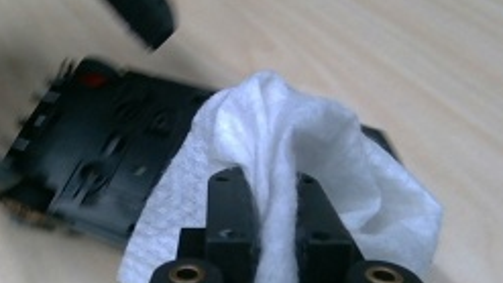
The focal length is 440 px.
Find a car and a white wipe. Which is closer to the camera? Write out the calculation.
Car: pixel (98, 145), depth: about 15.9 cm
White wipe: pixel (263, 131), depth: about 9.2 cm
Depths: 9.2 < 15.9
Answer: white wipe
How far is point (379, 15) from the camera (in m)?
0.24
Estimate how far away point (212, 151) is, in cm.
9.8
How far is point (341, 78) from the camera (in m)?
0.21
